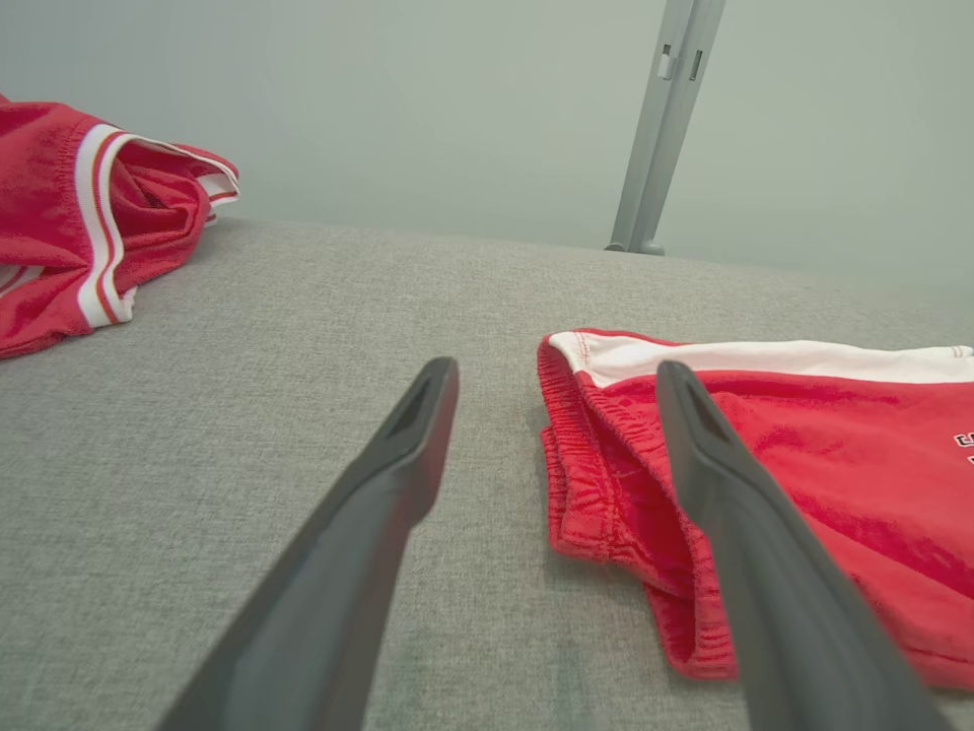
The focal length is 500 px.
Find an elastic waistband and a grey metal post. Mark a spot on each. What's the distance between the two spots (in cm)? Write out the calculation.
Elastic waistband: at (603, 476), depth ≈ 17.4 cm
Grey metal post: at (652, 131), depth ≈ 66.2 cm
Gap in the image plane ≈ 35.9 cm
Depth gap = 66.2 - 17.4 = 48.8 cm
Total distance = sqrt(gap in the image plane^2 + depth gap^2) = sqrt(35.9^2 + 48.8^2) = 60.6 cm
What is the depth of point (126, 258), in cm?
26.9
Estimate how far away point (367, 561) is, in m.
0.07
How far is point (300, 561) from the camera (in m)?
0.06
